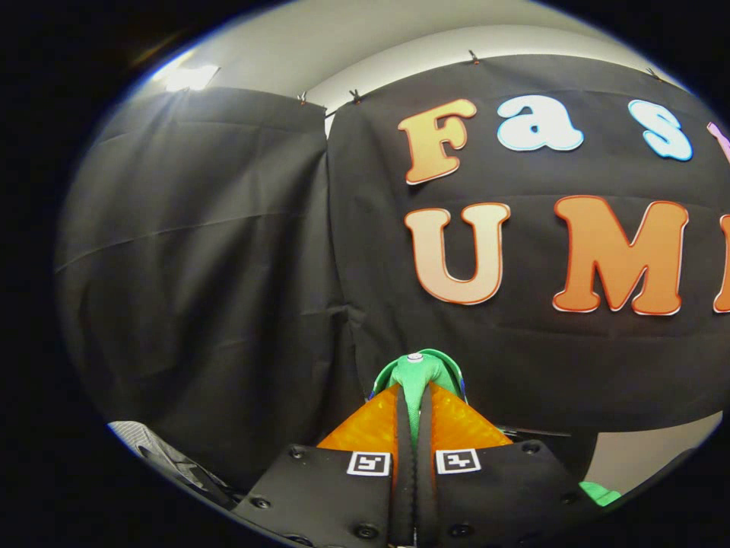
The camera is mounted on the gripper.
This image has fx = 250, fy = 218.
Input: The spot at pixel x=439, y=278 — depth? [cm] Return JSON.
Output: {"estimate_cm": 69.0}
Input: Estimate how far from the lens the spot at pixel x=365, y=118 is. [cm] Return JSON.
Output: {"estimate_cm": 75.5}
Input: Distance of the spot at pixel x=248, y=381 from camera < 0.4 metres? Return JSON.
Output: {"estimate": false}
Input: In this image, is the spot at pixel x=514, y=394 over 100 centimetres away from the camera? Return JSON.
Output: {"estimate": false}
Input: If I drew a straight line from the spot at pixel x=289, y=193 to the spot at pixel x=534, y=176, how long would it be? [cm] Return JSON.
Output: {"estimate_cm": 70.6}
